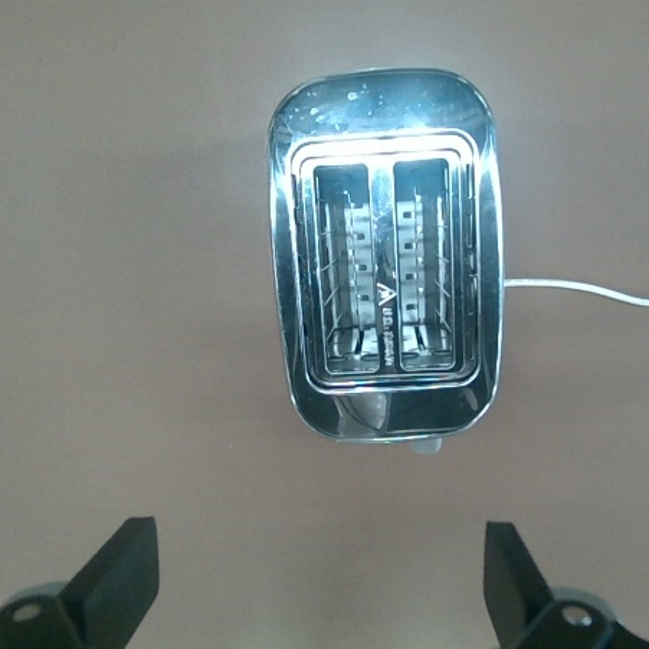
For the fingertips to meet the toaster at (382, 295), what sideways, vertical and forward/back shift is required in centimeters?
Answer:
right 2.6 cm, up 5.9 cm and forward 22.2 cm
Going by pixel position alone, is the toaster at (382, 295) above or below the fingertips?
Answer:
above
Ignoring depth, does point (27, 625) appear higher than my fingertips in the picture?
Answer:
no
